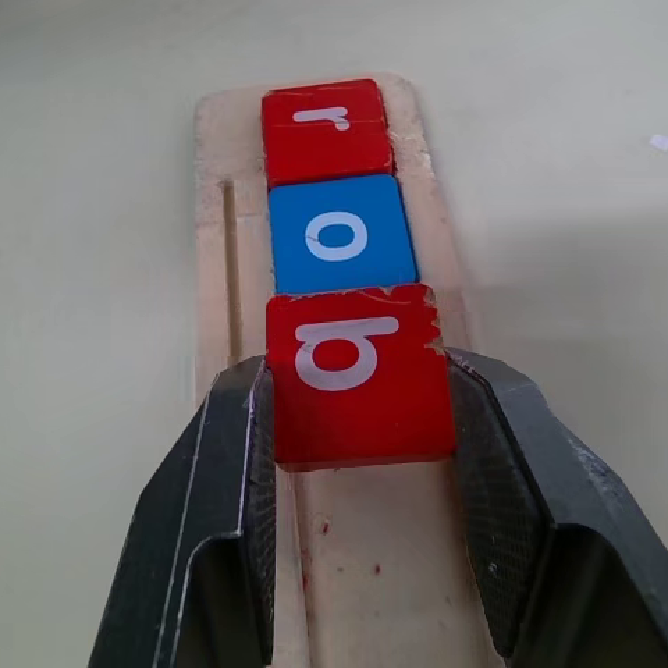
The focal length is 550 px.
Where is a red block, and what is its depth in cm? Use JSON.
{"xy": [355, 358], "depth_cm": 9.8}
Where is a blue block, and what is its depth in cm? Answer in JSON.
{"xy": [340, 230], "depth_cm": 12.7}
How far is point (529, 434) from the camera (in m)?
0.068
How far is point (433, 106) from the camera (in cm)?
15.0
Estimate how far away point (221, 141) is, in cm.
14.3
